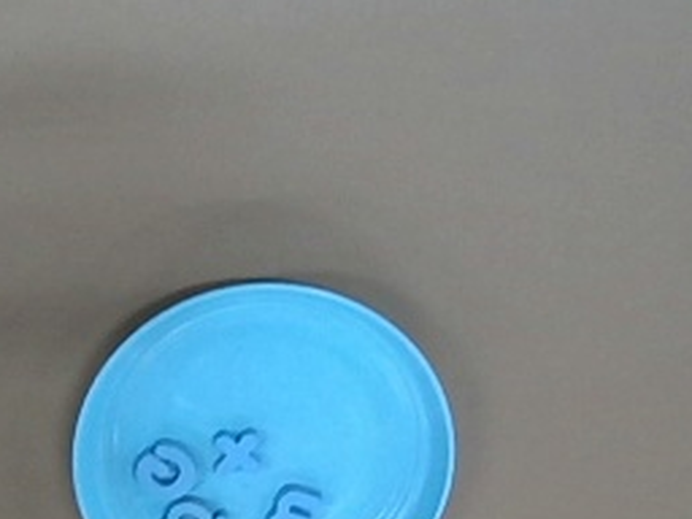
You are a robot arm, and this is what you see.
please estimate depth for point <414, 266>
Report lengths in centimeters. Write numbers in words. Fifty-four centimetres
Length of the straight line joining point <252, 279> and point <85, 450> (centimeters)? Write numbers in words. Twelve centimetres
How far is point <650, 82> from where the picture was taken (centimeters)? Write numbers in words. Fifty-three centimetres
how about point <85, 450>, is it farther than 40 centimetres from the camera
Write 1 for yes and 0 for no. 1
What is the distance between point <614, 509> and point <223, 458>, measured point to point (centimeters)? Write numbers in words. Twenty-two centimetres
Give me the range from the camera to point <223, 458>. Report lengths in centimeters. Write numbers in words. Fifty-five centimetres
So how far is point <544, 314> from point <414, 266> (centimeters)? Write numbers in words. Seven centimetres
What's the z-distance of point <252, 279> from the camera (centimeters)? Write numbers in words. Fifty-three centimetres
